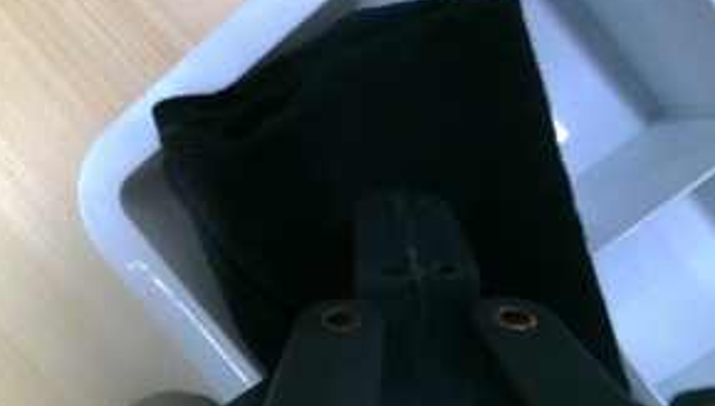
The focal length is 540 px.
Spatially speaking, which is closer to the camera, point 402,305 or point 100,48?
point 402,305

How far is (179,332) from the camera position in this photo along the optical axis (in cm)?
10.2

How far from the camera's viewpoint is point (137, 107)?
0.316ft

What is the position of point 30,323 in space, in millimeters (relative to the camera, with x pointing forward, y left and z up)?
(193, 119, -44)

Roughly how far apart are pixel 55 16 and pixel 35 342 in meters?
0.116

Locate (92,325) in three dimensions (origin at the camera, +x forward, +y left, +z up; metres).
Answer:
(0.192, 0.095, -0.044)

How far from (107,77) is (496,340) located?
16.0 centimetres

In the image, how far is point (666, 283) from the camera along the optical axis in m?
0.174

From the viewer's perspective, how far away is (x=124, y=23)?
0.174 metres

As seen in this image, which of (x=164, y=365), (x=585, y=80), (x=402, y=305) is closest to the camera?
(x=402, y=305)

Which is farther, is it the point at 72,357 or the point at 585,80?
the point at 72,357

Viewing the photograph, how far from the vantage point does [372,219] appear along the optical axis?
93 millimetres

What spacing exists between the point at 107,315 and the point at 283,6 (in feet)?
0.478

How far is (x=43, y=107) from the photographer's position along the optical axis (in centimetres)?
18.0

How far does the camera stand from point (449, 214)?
95mm

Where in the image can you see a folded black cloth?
[397, 127]

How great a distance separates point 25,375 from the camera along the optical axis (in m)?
0.197

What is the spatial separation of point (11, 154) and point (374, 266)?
16.3 cm
